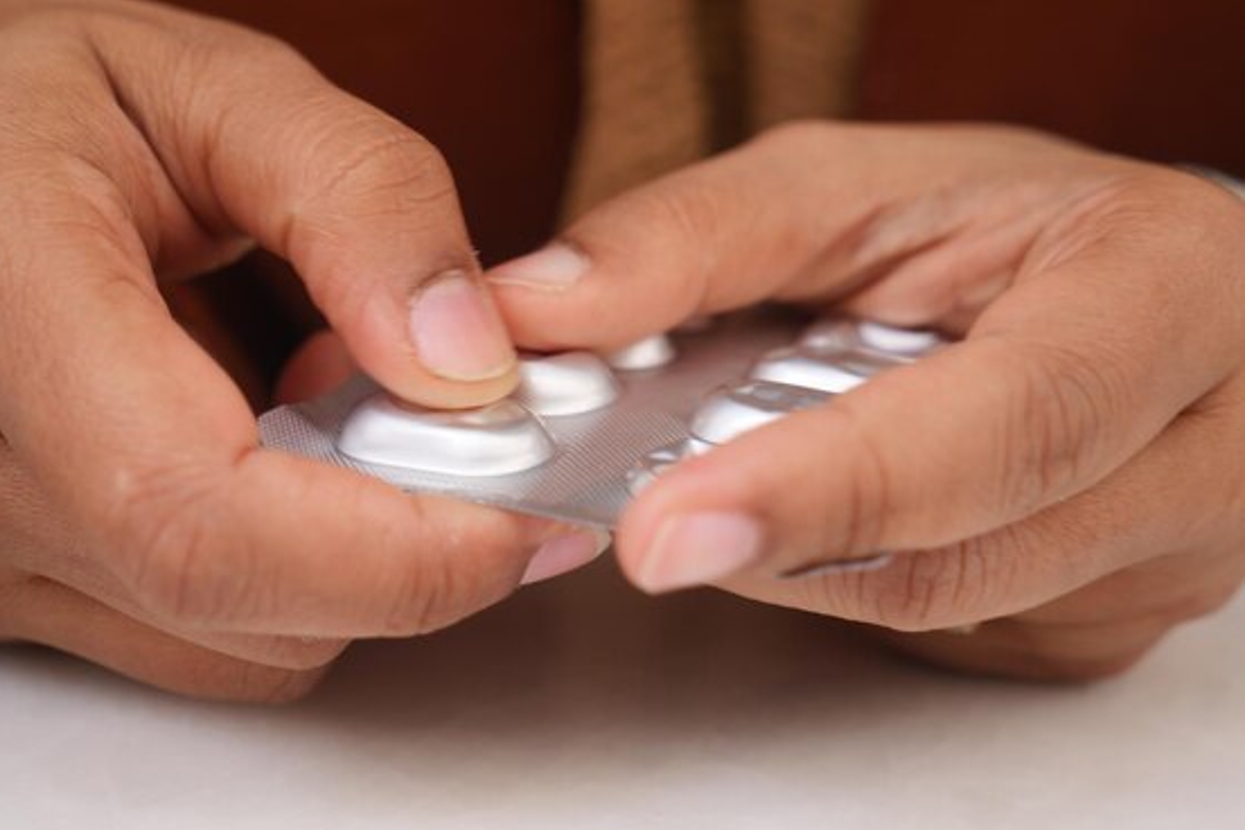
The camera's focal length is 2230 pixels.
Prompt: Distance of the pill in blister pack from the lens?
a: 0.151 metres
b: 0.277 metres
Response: b

